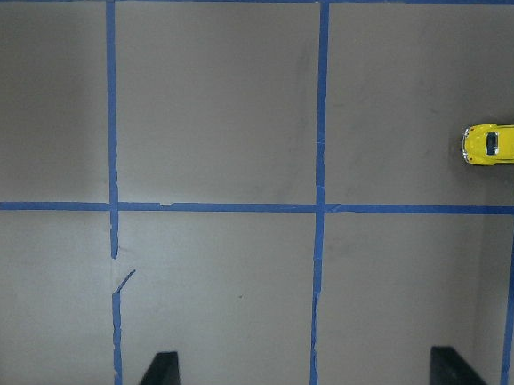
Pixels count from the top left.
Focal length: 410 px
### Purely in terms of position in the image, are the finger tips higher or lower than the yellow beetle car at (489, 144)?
lower

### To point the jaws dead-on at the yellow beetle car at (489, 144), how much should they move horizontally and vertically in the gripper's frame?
22.9cm right, 10.2cm up

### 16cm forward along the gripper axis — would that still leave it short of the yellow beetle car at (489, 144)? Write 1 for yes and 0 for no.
1

